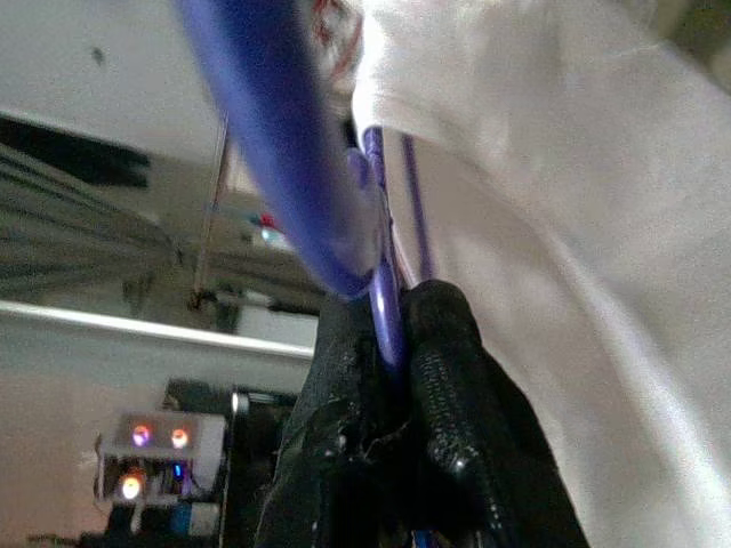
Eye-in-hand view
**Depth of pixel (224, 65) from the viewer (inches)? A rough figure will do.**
About 2 in.

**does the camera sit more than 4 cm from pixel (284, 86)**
Yes.

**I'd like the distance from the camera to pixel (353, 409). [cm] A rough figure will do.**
About 6 cm.

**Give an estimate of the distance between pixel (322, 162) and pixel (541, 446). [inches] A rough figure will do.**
About 2 in.

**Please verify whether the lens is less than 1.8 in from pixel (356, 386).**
No.

